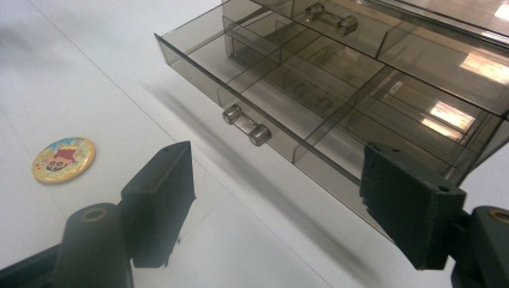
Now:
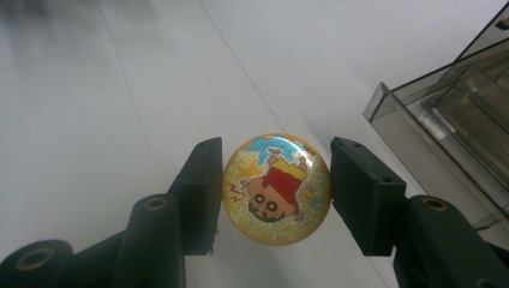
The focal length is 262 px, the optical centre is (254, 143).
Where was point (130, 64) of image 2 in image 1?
out of view
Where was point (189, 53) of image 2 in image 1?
[49, 64]
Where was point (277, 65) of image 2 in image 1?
[123, 57]
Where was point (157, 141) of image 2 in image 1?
[22, 124]
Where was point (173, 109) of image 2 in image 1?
[35, 102]
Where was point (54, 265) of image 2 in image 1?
on the gripper
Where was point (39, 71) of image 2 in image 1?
out of view
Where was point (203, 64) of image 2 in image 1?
[62, 69]
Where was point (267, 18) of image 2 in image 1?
[116, 30]
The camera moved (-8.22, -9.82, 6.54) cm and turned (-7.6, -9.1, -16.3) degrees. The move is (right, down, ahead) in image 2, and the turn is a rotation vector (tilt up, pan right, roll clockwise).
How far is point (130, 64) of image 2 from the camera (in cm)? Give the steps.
Same point in image 1: out of view, so can't triangulate
Estimated depth ≈ 22.3 cm
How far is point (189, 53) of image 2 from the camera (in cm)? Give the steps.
Same point in image 1: (49, 64)
Lens distortion: small
Without the rotation = (49, 64) rotated by (7.6, 9.1, 16.3) degrees = (132, -13)
Shift in y = -13 − 53 = -66 px
Pixels from centre = -13 − 143 = -156 px
Depth = (focal length × move down − pixels from centre × move ahead) / shift = (262 × (-9.82) − (-156) × 6.54) / (-66) = (-2572.84 − (-1020.24)) / (-66) = -1552.6 / (-66) = 23.5 cm
